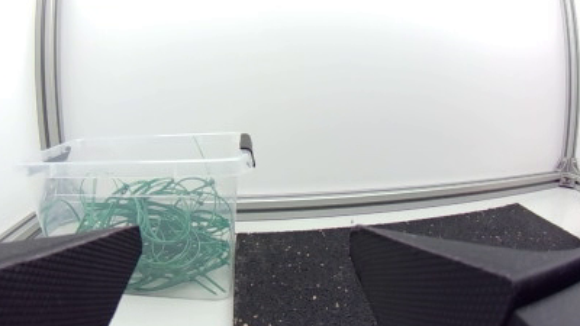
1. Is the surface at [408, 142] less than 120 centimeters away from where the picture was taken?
Yes.
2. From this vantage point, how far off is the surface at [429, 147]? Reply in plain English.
That's 68.0 centimeters.
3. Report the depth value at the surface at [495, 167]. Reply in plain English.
It's roughly 72.4 centimeters from the lens.
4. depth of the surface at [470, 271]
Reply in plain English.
That's 4.5 centimeters.
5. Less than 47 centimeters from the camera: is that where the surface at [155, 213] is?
Yes.
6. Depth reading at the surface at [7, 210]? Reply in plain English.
It's 39.9 centimeters away.
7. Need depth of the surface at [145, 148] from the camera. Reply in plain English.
Its depth is about 45.5 centimeters.
